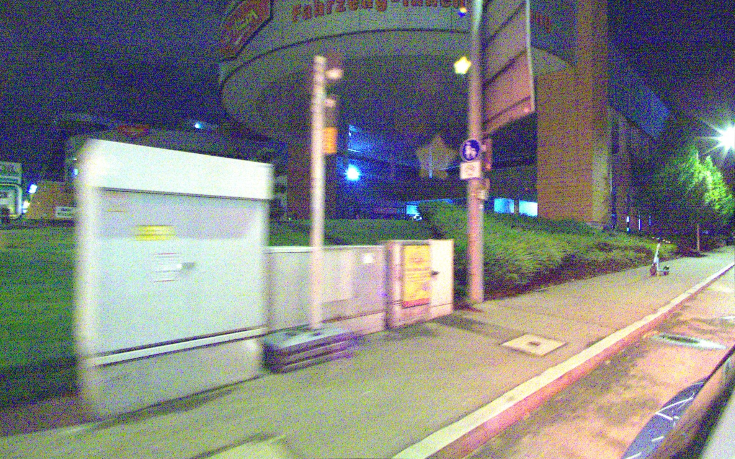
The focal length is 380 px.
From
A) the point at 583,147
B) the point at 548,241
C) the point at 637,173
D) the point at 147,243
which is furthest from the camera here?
the point at 637,173

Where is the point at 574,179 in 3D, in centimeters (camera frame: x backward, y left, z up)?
(-2330, -1296, 270)

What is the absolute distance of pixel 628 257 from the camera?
1646cm

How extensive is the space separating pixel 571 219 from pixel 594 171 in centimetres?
389

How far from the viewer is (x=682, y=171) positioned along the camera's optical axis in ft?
87.7

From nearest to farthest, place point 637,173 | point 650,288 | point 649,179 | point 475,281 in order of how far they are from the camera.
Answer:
point 475,281 → point 650,288 → point 649,179 → point 637,173

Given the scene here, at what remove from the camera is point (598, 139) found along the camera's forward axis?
22891mm

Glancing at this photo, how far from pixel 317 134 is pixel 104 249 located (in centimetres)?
221

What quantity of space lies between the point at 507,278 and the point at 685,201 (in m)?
26.8

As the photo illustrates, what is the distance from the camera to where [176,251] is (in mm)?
3005

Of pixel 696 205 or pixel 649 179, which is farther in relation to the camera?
pixel 649 179

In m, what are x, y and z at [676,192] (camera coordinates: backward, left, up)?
(-27.53, -22.73, 2.26)

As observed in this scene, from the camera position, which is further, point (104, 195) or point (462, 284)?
point (462, 284)

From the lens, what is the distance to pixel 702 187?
84.6 ft

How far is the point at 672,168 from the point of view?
2765 centimetres

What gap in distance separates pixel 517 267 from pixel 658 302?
8.89ft

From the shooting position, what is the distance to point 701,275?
12.4 m

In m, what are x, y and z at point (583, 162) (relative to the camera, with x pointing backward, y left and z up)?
(-22.93, -13.31, 3.64)

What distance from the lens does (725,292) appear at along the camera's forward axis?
955 centimetres

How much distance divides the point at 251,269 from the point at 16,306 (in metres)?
3.11

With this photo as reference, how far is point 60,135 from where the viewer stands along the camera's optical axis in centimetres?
5237

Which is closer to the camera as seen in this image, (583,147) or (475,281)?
(475,281)

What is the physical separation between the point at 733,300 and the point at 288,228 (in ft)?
35.8
